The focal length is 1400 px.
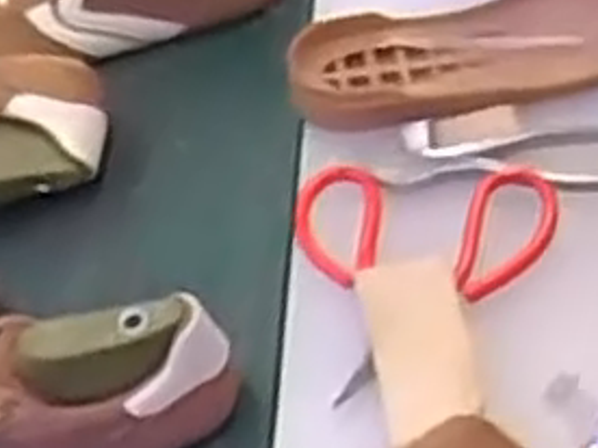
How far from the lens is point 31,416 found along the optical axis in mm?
761

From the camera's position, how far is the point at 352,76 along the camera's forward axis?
884 mm

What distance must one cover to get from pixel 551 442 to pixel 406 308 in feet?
0.445

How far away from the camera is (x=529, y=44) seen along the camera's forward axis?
886 mm

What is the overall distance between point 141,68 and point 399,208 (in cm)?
27.9

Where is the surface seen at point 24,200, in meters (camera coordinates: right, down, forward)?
(-0.183, -0.016, 0.946)

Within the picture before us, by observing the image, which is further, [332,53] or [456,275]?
[332,53]

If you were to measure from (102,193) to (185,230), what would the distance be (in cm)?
6.1

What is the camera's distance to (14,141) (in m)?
0.931

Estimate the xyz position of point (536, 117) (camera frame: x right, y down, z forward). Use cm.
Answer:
(14.7, -6.6, 85.5)

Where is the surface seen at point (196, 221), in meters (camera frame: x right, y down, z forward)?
(-0.071, -0.002, 0.965)

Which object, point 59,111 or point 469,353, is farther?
point 59,111

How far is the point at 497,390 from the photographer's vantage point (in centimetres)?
70.2

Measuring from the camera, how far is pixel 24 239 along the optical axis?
95.6 centimetres

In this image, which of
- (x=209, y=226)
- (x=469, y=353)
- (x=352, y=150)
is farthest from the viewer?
(x=209, y=226)

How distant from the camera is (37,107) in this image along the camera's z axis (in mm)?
932

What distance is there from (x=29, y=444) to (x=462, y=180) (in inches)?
11.40

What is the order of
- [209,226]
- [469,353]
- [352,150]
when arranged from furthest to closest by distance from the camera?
[209,226] → [352,150] → [469,353]

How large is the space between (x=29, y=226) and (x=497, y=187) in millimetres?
330

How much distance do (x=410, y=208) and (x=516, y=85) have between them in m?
0.118

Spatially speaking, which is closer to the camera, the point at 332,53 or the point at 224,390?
the point at 224,390

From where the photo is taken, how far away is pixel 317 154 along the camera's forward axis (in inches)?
34.38

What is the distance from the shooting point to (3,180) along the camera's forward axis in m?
0.938
